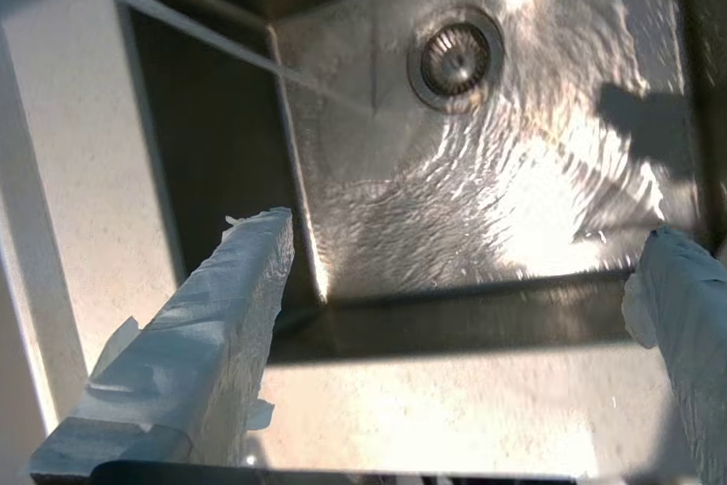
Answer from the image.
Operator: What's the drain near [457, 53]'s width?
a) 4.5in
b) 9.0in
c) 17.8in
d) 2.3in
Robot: a
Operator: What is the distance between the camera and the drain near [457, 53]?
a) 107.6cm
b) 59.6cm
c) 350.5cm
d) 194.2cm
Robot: b
